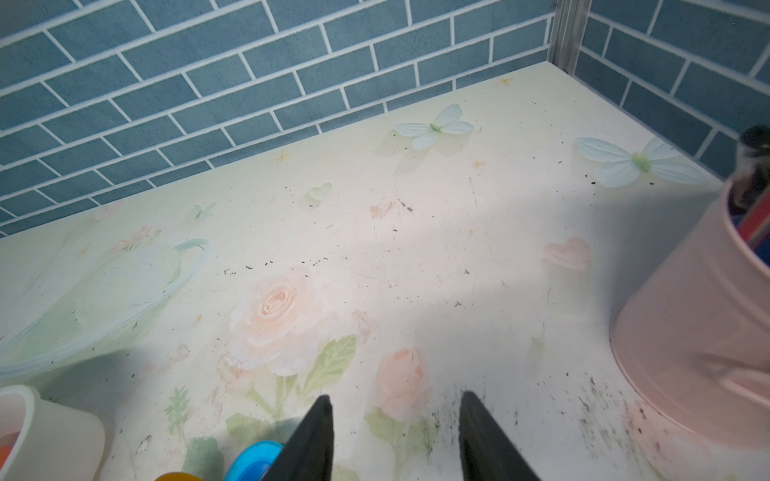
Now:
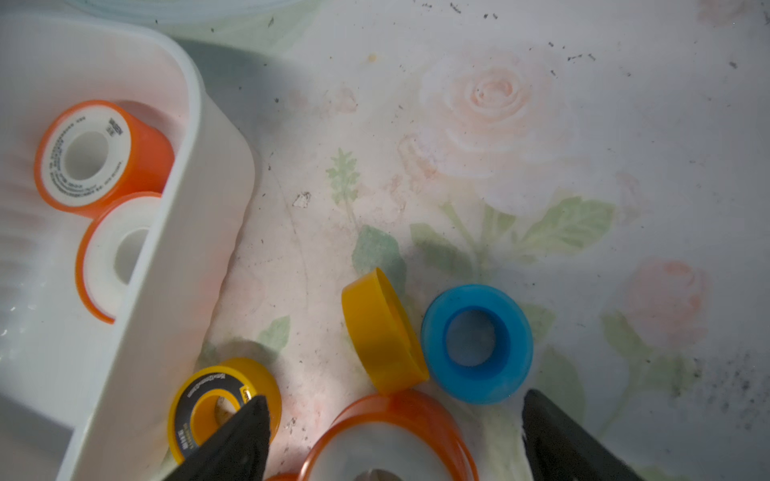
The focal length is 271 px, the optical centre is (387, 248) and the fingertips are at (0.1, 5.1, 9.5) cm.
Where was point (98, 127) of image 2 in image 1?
out of view
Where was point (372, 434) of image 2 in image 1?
out of view
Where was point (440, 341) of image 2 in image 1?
out of view
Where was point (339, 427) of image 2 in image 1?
out of view
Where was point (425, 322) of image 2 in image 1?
out of view
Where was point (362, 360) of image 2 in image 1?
out of view
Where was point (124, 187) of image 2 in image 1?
out of view
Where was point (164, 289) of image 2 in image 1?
out of view
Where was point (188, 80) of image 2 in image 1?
[29, 406]
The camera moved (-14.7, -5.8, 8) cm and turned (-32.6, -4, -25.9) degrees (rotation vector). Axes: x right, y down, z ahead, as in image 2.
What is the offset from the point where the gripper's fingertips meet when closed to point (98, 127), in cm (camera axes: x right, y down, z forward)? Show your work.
In image 1: out of view, so can't triangulate
Depth by eye ≈ 17.2 cm
Right of the camera ≈ -18.5 cm
Down from the camera ≈ -7.2 cm
Offset = (right, down, depth) - fingertips = (-18.5, -7.2, 17.2) - (0.1, 5.1, 9.5) = (-18.6, -12.3, 7.7) cm
Is that point where the fingertips would close? no
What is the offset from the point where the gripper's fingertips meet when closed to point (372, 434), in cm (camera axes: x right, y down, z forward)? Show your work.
In image 1: out of view, so can't triangulate
Depth by eye ≈ 10.3 cm
Right of the camera ≈ -0.6 cm
Down from the camera ≈ 6.6 cm
Offset = (right, down, depth) - fingertips = (-0.6, 6.6, 10.3) - (0.1, 5.1, 9.5) = (-0.7, 1.5, 0.8) cm
Is that point where the fingertips would close? maybe
